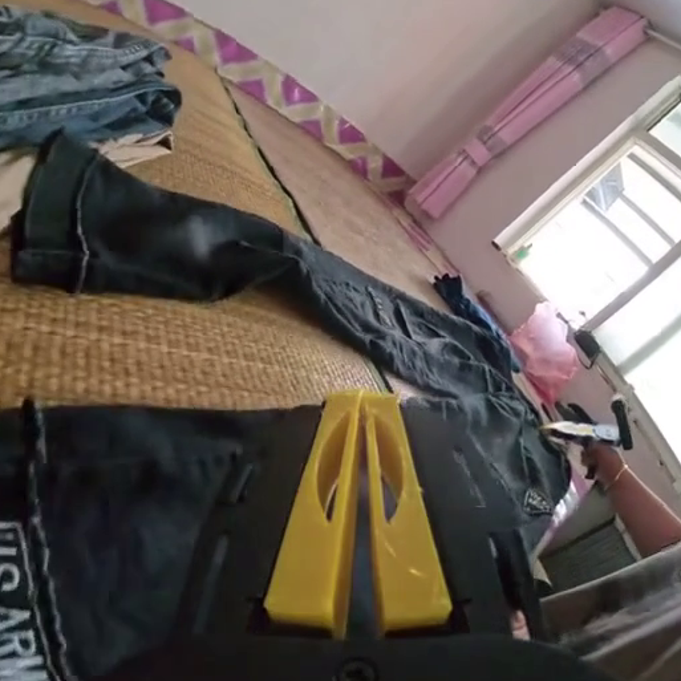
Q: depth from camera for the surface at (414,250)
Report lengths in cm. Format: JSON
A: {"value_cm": 151.4}
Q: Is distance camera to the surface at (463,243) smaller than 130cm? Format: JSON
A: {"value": false}
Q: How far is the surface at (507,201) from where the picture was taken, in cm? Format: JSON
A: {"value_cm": 209.0}
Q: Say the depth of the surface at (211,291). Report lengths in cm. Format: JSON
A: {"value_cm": 32.9}
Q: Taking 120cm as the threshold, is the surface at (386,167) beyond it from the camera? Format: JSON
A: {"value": true}
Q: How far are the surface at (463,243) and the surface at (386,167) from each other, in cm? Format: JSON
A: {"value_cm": 71.8}
